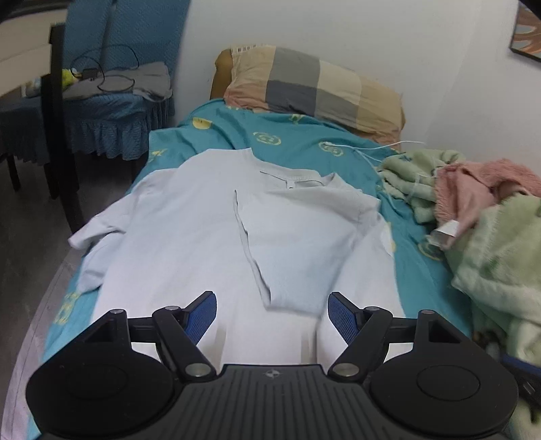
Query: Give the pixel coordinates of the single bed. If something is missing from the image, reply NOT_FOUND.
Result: <304, 149>
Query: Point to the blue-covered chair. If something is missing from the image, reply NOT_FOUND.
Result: <112, 102>
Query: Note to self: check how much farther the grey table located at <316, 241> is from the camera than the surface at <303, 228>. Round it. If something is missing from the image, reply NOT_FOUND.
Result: NOT_FOUND
